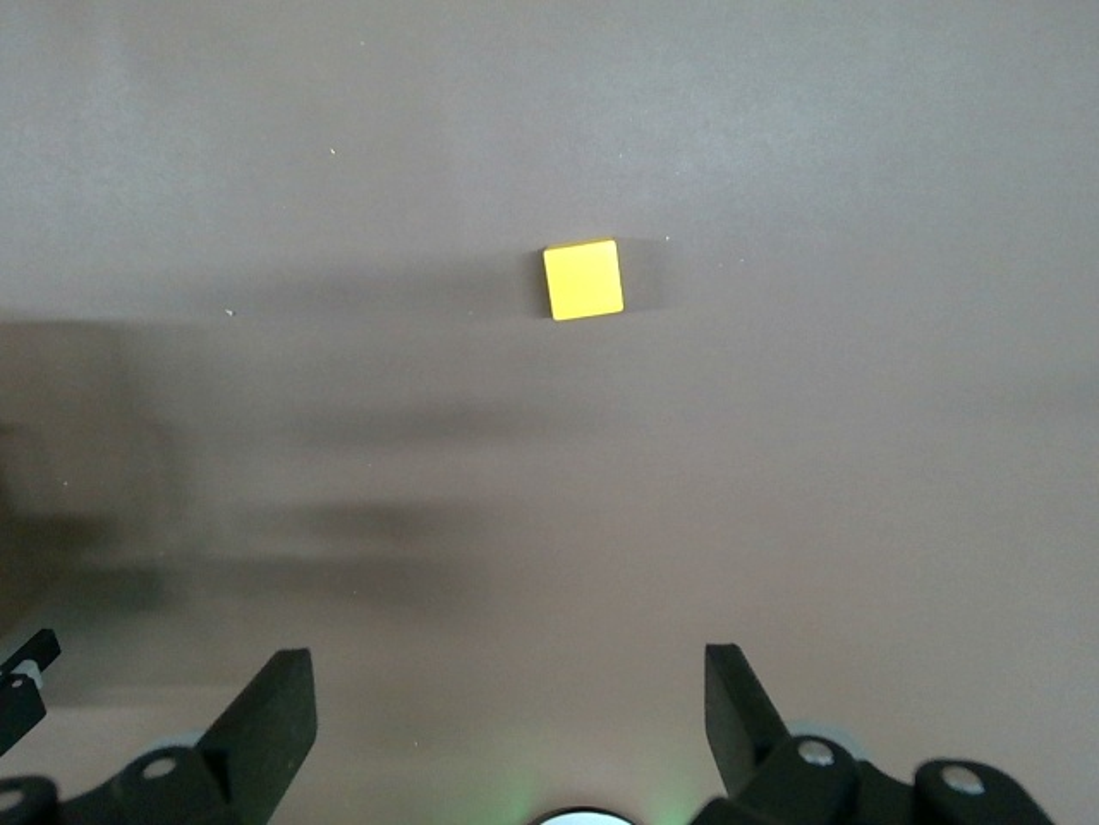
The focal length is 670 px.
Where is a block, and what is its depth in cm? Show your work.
Position in the image: (581, 270)
Opposite edges: (578, 242), (589, 315)
Apparent size = sqrt((589 - 578)^2 + (315 - 242)^2) = 74 px
Real size: about 5.0 cm
Distance from the camera = focal length * real size / apparent size = 670 * 5.0 / 74 = 45.3 cm
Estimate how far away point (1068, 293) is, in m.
0.488
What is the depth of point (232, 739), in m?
0.113
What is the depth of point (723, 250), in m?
0.492
